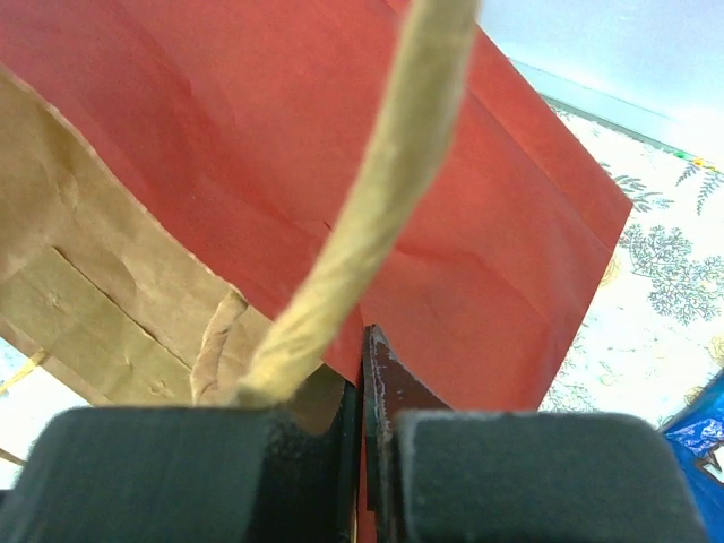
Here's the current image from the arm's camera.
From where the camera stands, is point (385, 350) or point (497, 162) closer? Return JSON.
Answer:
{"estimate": "point (385, 350)"}
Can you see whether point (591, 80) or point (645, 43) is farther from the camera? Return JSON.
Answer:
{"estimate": "point (591, 80)"}
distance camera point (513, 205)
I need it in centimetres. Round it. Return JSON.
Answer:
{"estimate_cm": 20}
